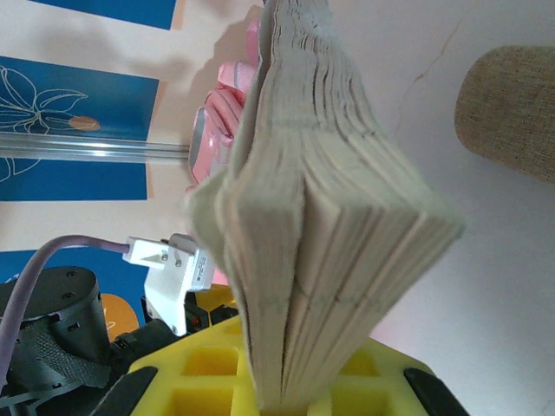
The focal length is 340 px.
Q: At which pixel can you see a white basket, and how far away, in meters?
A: No white basket in view, so I can't say.
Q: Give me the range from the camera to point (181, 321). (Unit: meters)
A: about 0.269 m
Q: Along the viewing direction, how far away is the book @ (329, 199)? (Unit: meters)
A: about 0.049 m
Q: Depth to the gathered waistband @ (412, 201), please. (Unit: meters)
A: I don't see the gathered waistband anywhere in the frame.
